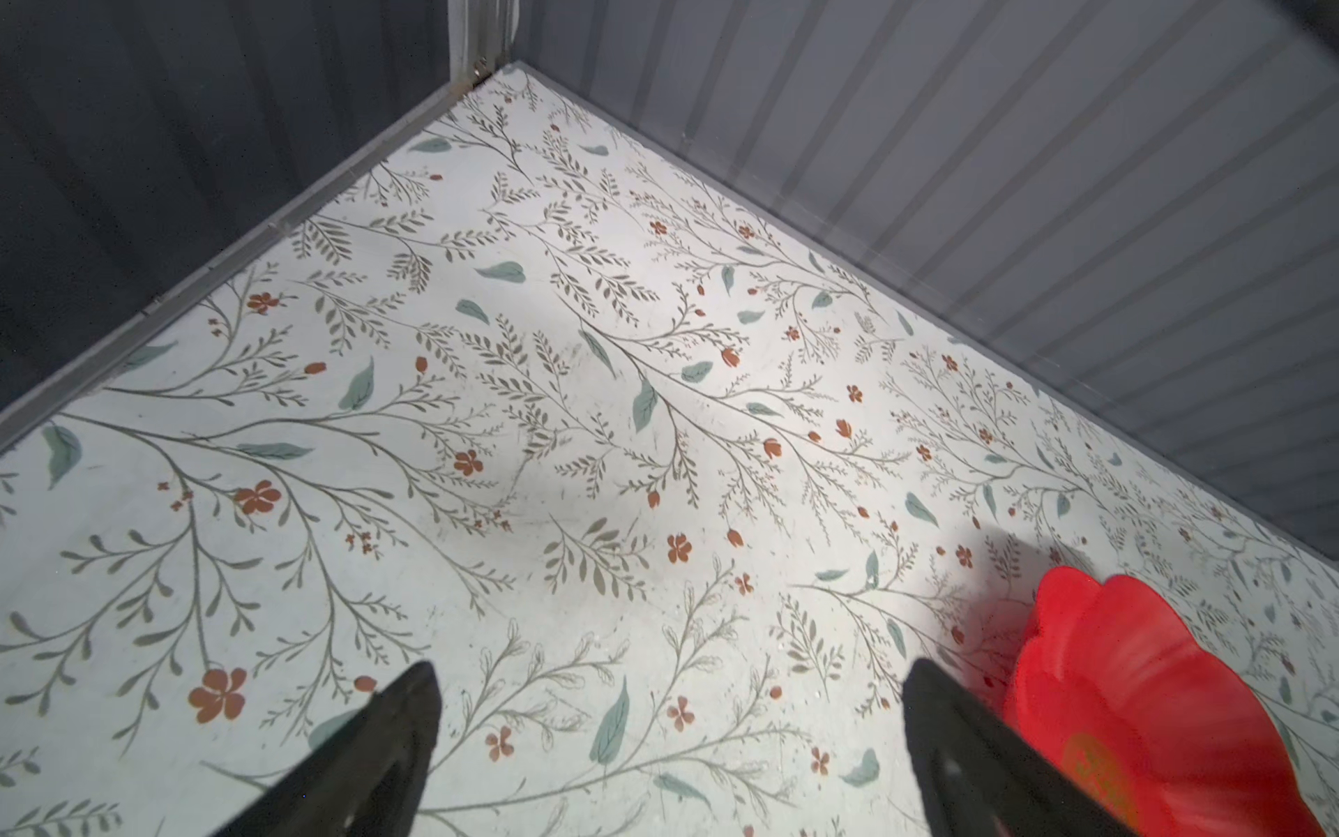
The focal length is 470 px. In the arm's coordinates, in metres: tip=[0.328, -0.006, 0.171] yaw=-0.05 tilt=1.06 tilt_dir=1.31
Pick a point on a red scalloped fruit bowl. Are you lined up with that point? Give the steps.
Red scalloped fruit bowl: at (1123, 702)
Where the gripper would land, going straight down: (549, 716)
Error right in the picture ≈ 0.409 m
Error up in the picture ≈ 0.006 m
Picture right, in the arm's axes = (cos(yaw), sin(yaw)) = (cos(-0.05), sin(-0.05)) = (0.999, -0.050)
Picture up, in the arm's axes = (-sin(yaw), cos(yaw)) = (0.050, 0.999)
Move = error right × picture right + error up × picture up = 0.409 × (0.999, -0.050) + 0.006 × (0.050, 0.999) = (0.409, -0.014) m
New position = tip + move = (0.328, -0.006) + (0.409, -0.014) = (0.737, -0.020) m
Distance to move = √(0.409² + (-0.014)²) = 0.409 m
Lined up (within 0.02 m)? 0.409 ≥ 0.02, so no
